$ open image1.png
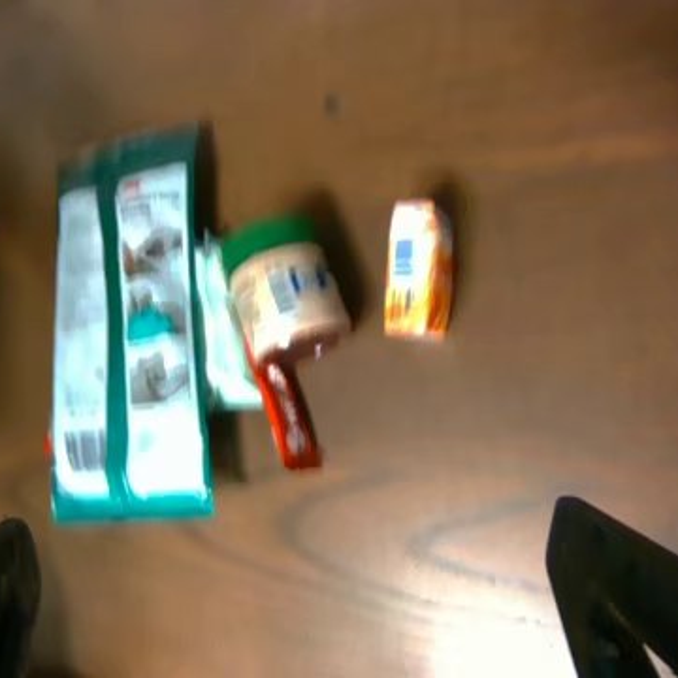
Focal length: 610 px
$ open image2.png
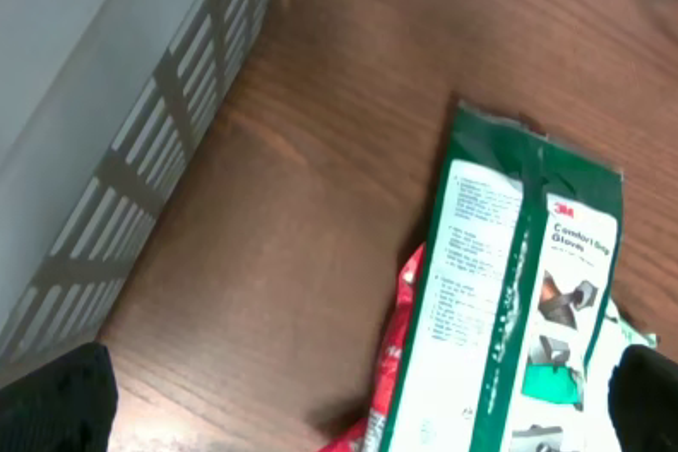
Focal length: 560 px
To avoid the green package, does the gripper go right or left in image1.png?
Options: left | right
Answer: right
